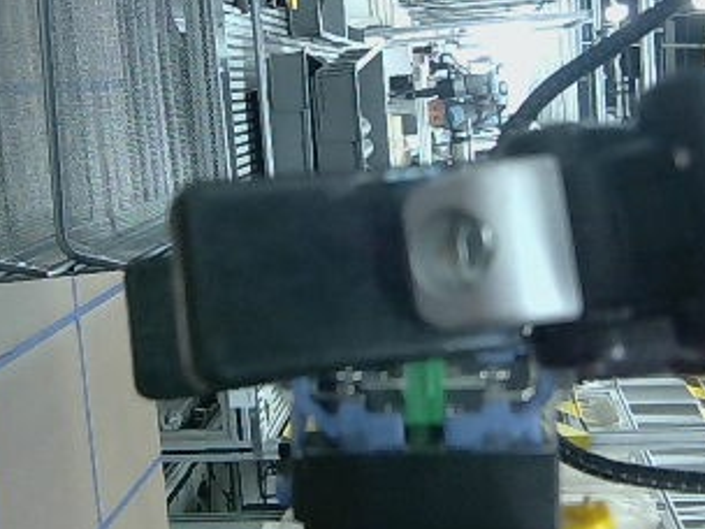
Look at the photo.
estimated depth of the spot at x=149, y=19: 0.92 m
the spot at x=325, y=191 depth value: 0.11 m
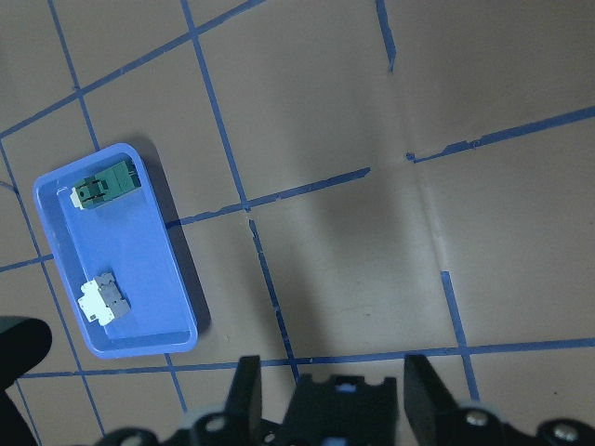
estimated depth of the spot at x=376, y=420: 0.12 m
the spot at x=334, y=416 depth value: 0.12 m
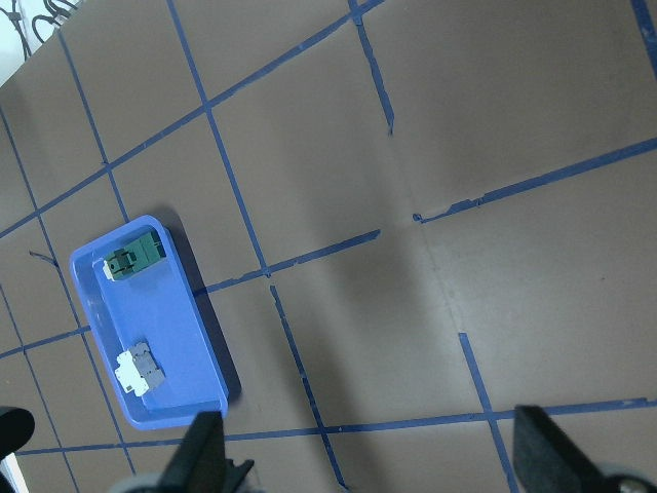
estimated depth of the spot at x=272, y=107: 0.60 m
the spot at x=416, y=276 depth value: 0.56 m
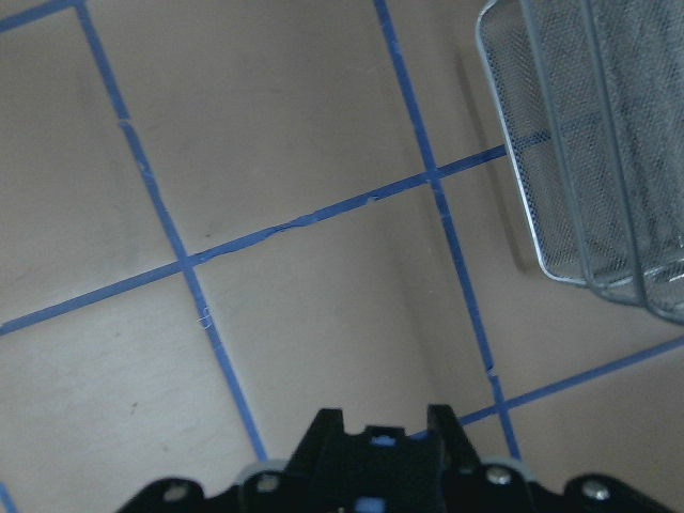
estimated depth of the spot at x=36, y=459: 0.47 m
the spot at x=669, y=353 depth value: 0.50 m
